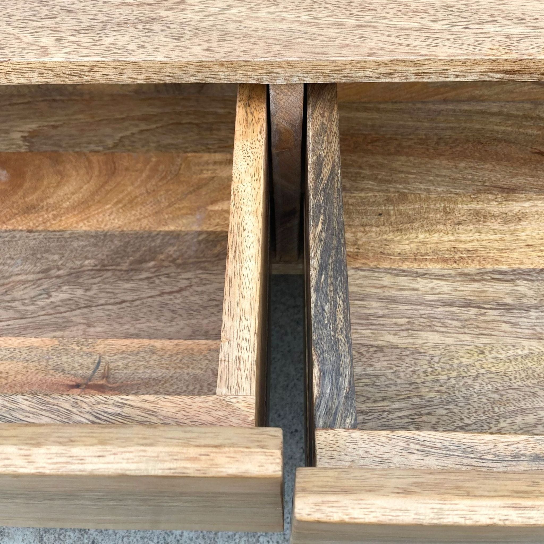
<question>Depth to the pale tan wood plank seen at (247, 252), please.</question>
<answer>That's 39.2 cm.</answer>
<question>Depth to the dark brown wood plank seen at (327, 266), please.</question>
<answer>That's 39.9 cm.</answer>
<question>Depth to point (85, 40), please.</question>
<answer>That's 41.8 cm.</answer>
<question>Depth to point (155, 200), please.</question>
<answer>That's 51.9 cm.</answer>
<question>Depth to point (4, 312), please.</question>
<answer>That's 48.6 cm.</answer>
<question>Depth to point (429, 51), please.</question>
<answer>That's 41.0 cm.</answer>
